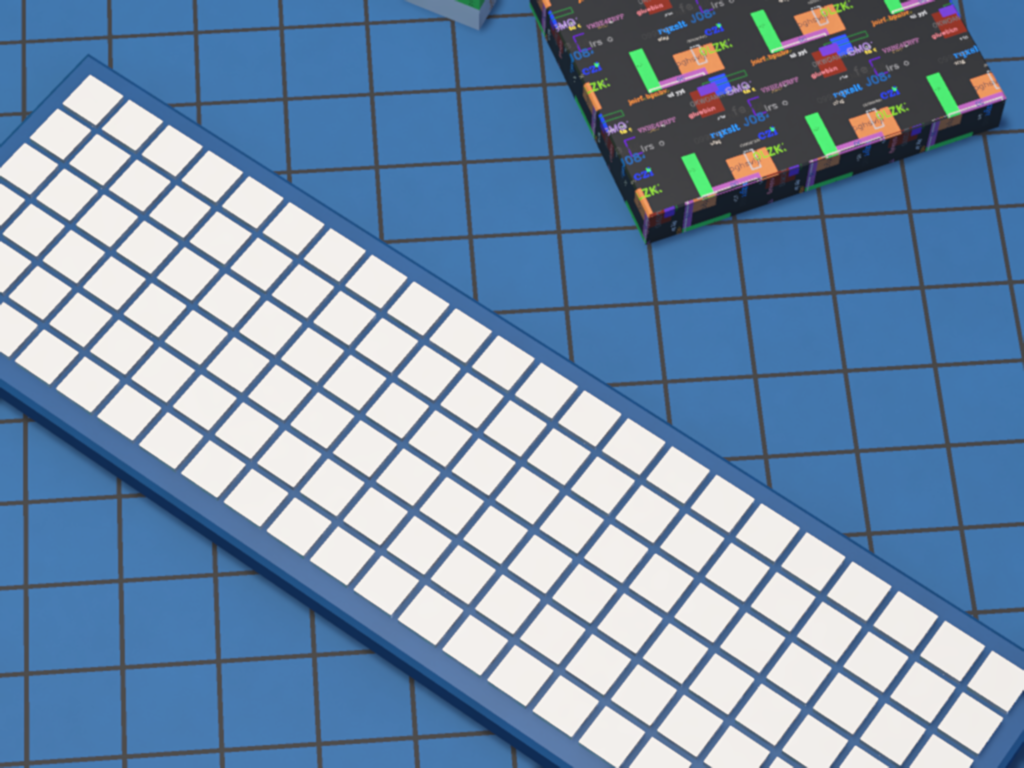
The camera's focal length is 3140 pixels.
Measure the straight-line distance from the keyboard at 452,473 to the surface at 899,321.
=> ~0.180 m
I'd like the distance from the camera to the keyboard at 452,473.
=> ~1.105 m
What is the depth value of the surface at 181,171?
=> ~1.163 m
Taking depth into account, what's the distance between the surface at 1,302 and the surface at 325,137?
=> ~0.141 m
